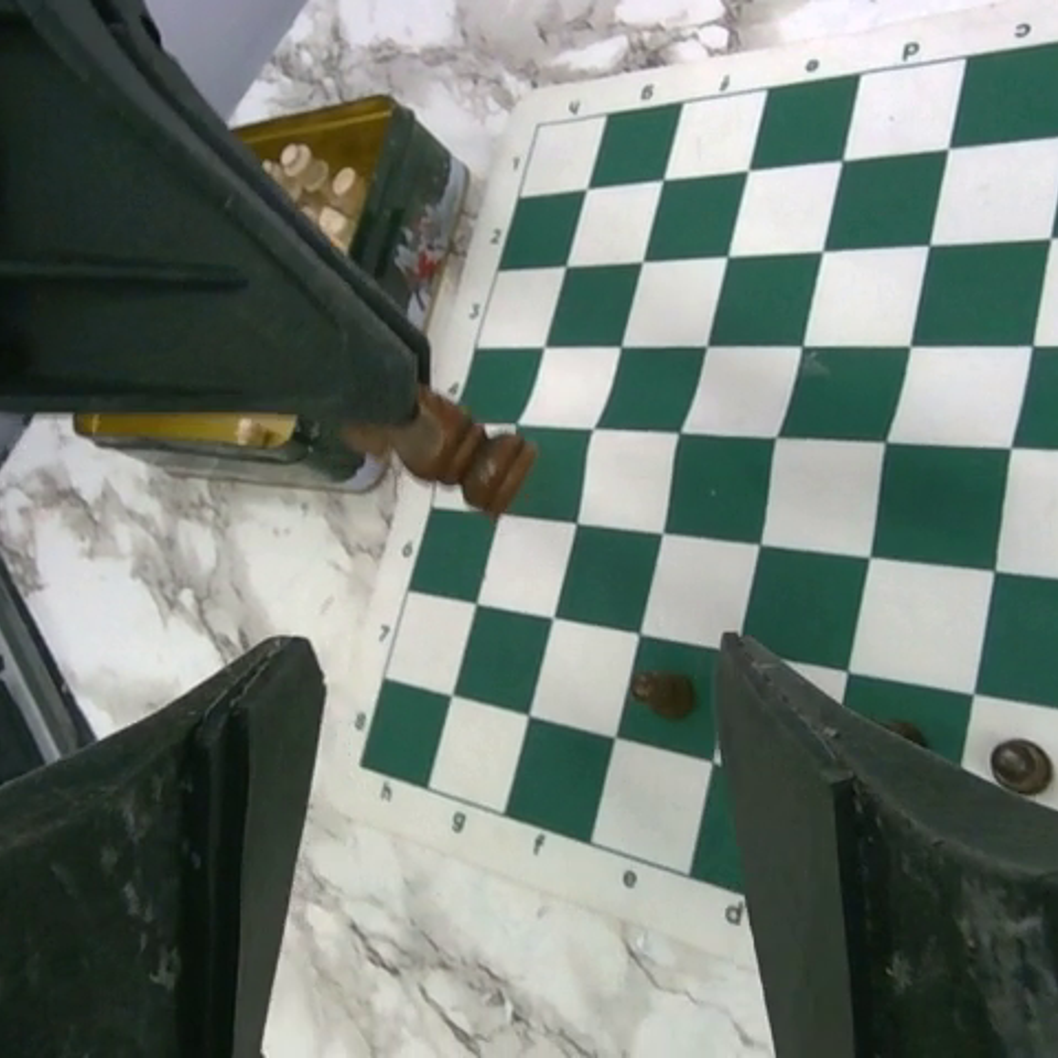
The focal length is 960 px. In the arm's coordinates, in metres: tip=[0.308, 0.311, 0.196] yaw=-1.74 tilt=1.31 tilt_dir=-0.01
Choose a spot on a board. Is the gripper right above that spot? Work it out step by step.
Board: pixel (935, 320)
Where the gripper would land: (832, 787)
Offset right in the picture ≈ 0.053 m
Offset up in the picture ≈ 0.145 m
Picture right, in the arm's axes = (cos(yaw), sin(yaw)) = (cos(-1.74), sin(-1.74)) = (-0.168, -0.986)
Picture up, in the arm's axes = (-sin(yaw), cos(yaw)) = (0.986, -0.168)
Move = offset right × picture right + offset up × picture up = 0.053 × (-0.168, -0.986) + 0.145 × (0.986, -0.168) = (0.134, -0.077) m
Goal = tip + move = (0.308, 0.311) + (0.134, -0.077) = (0.442, 0.234) m
Length of the move = √(0.134² + (-0.077)²) = 0.155 m
Lined up (within 0.02 m)? 0.155 ≥ 0.02, so no
